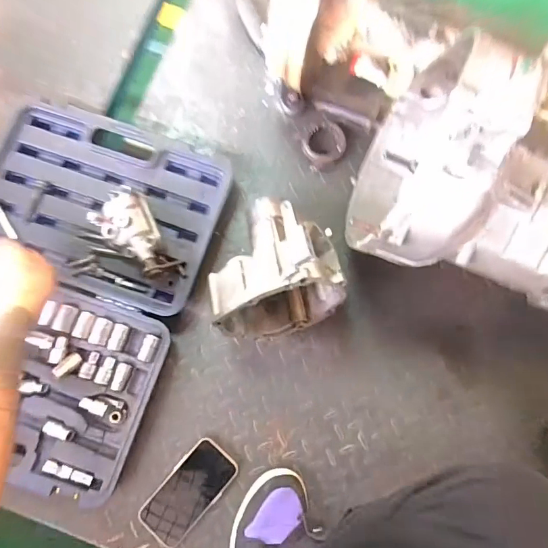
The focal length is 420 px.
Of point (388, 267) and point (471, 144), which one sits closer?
point (471, 144)

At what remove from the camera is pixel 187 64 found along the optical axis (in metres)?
0.741

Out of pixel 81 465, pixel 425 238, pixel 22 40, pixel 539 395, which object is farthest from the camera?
pixel 22 40

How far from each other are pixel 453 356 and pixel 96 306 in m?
0.556

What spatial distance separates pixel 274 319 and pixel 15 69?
2.182ft

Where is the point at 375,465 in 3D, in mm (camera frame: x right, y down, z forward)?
(153, 290, 633)

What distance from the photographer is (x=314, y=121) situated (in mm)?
717

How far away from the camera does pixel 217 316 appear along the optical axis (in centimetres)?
57.2

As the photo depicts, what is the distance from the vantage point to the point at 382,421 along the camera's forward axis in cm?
64.7

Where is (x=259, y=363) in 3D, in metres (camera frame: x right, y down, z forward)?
(-0.023, 0.141, 0.662)

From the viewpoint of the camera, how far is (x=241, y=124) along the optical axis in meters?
0.732

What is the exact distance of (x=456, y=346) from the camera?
0.662 metres

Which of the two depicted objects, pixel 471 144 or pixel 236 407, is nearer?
pixel 471 144

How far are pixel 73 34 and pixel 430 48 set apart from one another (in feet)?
2.060

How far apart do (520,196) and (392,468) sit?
42.1 cm

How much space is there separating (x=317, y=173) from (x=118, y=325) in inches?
15.88

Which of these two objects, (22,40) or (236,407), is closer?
(236,407)

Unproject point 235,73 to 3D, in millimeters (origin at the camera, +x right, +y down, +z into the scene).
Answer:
(-68, -352, 737)

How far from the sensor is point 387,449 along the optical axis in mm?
636

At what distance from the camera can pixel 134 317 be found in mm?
629

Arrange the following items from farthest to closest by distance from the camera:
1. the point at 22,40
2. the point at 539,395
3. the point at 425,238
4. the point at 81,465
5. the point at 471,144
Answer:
1. the point at 22,40
2. the point at 539,395
3. the point at 81,465
4. the point at 425,238
5. the point at 471,144

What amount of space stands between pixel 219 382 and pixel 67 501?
0.871 ft

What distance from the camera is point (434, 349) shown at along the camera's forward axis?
0.661m
